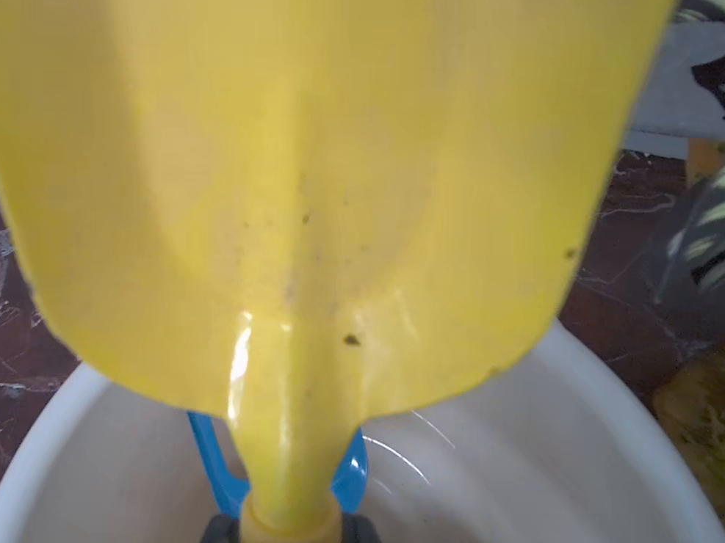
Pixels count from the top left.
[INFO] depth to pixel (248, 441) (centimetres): 7.6
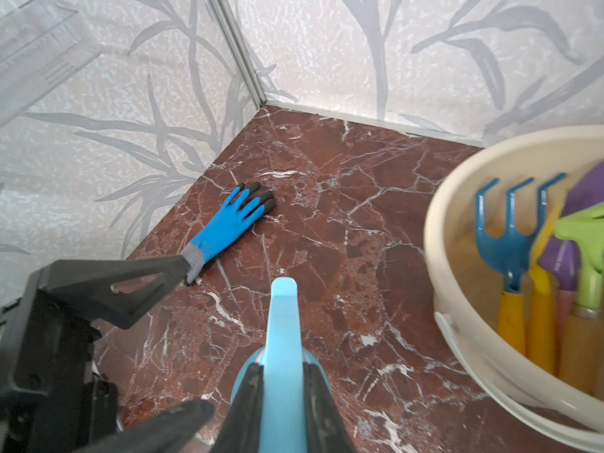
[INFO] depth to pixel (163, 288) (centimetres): 17.5
